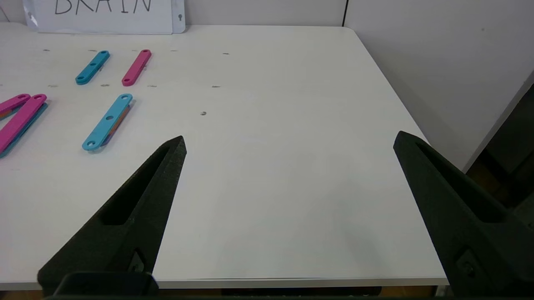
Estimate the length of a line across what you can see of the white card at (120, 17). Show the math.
Real span ~ 29.6 cm
Edges: (36, 17), (172, 17)
Span in pixels = 172 - 36 = 136 px
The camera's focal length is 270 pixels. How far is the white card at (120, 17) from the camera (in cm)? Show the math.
Depth = focal length * real span / span in pixels = 270 * 29.6 / 136 = 58.8 cm
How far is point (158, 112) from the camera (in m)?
0.385
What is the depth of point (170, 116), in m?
0.379
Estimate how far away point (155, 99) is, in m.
0.411
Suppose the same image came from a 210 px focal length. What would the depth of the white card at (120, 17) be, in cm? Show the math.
Depth = focal length * real span / span in pixels = 210 * 29.6 / 136 = 45.7 cm
